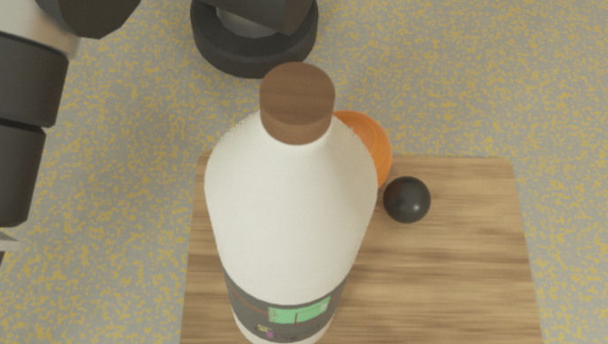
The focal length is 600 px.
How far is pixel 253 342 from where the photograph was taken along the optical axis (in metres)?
0.492

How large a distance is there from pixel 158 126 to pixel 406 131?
0.800ft

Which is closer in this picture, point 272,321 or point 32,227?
point 272,321

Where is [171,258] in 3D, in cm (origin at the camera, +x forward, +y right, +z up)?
(52.7, -11.5, -7.5)

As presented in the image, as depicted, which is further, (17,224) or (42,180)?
(42,180)

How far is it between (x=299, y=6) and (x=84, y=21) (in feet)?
0.843

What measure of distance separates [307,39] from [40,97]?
0.314 metres

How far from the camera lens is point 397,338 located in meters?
0.504

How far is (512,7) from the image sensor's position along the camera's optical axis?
0.677 metres

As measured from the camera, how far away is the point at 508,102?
0.619 m

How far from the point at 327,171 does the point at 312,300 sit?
0.401ft

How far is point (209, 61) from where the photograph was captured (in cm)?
61.3

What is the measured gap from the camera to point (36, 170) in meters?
0.358

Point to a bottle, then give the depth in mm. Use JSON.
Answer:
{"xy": [289, 208], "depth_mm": 267}

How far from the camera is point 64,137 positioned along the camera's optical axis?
576 mm

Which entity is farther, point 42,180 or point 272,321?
point 42,180

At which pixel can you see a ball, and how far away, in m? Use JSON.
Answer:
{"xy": [406, 200], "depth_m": 0.516}

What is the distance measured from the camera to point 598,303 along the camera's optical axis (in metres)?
0.527

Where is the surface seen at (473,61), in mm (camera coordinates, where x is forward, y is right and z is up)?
(640, 181, 117)
